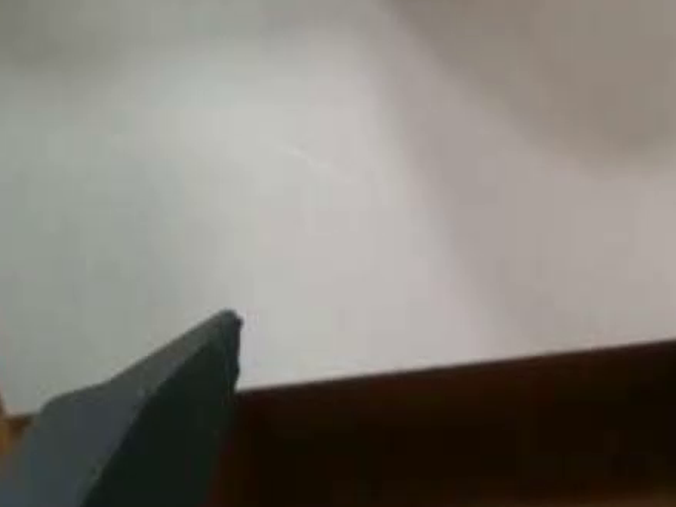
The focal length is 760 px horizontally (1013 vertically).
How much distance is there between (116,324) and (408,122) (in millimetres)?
130

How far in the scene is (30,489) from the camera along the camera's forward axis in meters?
0.091

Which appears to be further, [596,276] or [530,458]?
[530,458]

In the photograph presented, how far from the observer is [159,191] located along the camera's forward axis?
289 mm

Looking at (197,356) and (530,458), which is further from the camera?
(530,458)

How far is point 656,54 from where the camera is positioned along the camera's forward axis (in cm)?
24.5

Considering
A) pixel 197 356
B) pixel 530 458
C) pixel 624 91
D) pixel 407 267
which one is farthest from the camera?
pixel 530 458

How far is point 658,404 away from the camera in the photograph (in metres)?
0.590

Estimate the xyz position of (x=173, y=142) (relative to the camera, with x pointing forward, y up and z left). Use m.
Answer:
(0.282, 0.029, 0.056)

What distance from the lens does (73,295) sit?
0.309m

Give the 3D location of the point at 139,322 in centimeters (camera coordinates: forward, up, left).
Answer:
(30.9, -2.1, 7.5)

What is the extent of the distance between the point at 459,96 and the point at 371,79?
0.030 m

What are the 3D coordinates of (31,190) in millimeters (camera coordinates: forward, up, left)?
(298, 16, 108)

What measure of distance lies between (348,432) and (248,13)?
0.429 meters

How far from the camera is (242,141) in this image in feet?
0.912

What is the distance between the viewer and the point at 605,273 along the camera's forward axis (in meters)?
0.273

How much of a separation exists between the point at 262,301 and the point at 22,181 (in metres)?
0.090

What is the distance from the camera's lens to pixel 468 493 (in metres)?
0.567

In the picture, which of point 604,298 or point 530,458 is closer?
point 604,298

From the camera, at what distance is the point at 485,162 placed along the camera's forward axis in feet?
0.873

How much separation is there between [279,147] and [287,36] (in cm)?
3.0

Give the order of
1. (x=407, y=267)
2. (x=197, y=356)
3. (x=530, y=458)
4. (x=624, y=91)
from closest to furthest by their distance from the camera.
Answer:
1. (x=197, y=356)
2. (x=624, y=91)
3. (x=407, y=267)
4. (x=530, y=458)

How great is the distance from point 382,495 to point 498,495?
9.1 centimetres
